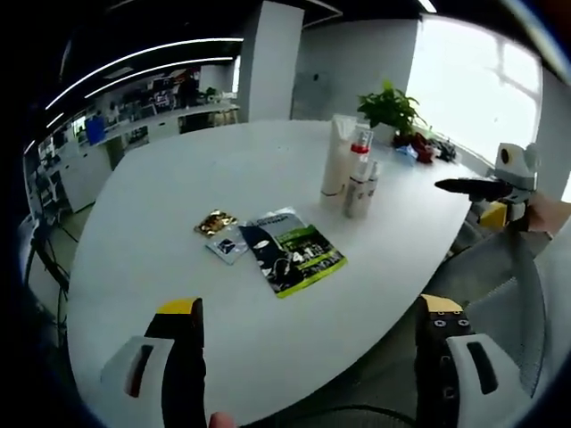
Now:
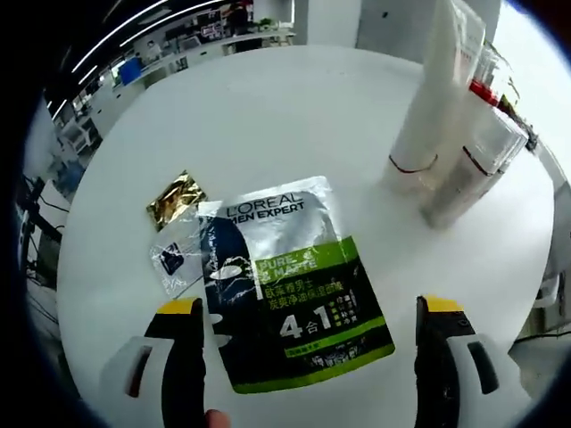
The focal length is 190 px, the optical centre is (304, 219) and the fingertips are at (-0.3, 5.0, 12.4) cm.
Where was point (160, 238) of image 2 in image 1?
[214, 239]
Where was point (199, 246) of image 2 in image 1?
[243, 238]
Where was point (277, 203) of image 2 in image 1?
[275, 218]
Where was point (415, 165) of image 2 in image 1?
[334, 191]
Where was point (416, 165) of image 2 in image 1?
[334, 191]
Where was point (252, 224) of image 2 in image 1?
[267, 226]
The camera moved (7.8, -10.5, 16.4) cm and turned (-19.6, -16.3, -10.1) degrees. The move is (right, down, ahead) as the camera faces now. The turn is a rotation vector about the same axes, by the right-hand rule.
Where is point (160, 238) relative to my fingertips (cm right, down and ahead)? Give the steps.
Same point in image 1: (214, 239)
Lens distortion: too large to triangulate
Depth by eye ≈ 13.9 cm
Right of the camera ≈ -13.5 cm
Down from the camera ≈ 1.8 cm
Offset = (right, down, depth) − fingertips = (-13.5, 1.8, 13.9) − (-0.3, 5.0, 12.4) = (-13.2, -3.2, 1.5) cm
Between the fingers? no
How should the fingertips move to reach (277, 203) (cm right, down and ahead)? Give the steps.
Same point in image 1: (275, 218)
Lens distortion: small
Without the rotation = (275, 218) rotated by (19.6, 16.3, 10.1) degrees = (336, 150)
Shift in x = 336 − 277 = 59 px
Pixels from centre = 336 − 304 = 32 px
Depth = (focal length × move right − pixels from centre × move ahead) ÷ shift = (190 × 7.8 − 32 × 16.4) ÷ 59 = (1482 − 524.8) ÷ 59 = 957.2 ÷ 59 = 16.2 cm
Right of the camera = (x − centre x) × depth ÷ focal length = (277 − 304) × 16.2 ÷ 190 = -2.3 cm
Down from the camera = (y − centre y) × depth ÷ focal length = (203 − 219) × 16.2 ÷ 190 = -1.4 cm
Offset = (right, down, depth) − fingertips = (-2.3, -1.4, 16.2) − (-0.3, 5.0, 12.4) = (-2.0, -6.4, 3.8) cm
Between the fingers? no
